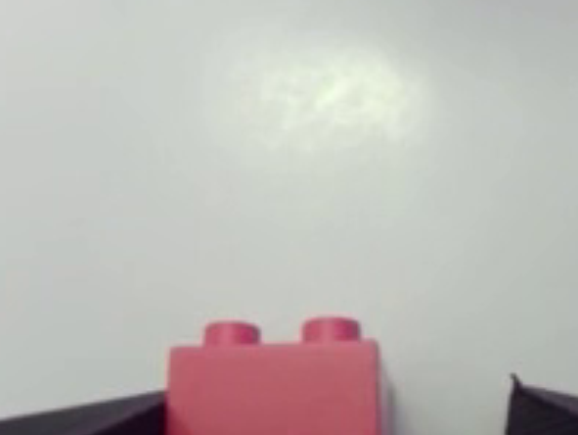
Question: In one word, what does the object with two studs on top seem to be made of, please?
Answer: Plastic

Question: Camera distance of point (459, 274)? [millimetres]
Answer: 126

Question: The small red two-stud duplo brick seen at (280, 401) — depth? [millimetres]
Answer: 93

Question: From the camera, how far is point (330, 380)? [millimetres]
Answer: 93

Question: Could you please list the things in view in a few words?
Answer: Red toy brick, pale surface, dark gripper fingers

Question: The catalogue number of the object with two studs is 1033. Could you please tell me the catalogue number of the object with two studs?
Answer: Its catalogue number is 1033.

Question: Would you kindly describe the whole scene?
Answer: A pinkish-red toy brick with two round studs on top sits at the bottom of the view, partly cut off by the edge. Dark shapes that look like gripper fingers are on either side of it. The rest of the view is a plain pale grey surface with a bright patch of reflected light.

Question: Depth estimate for point (371, 57), please. [millimetres]
Answer: 151

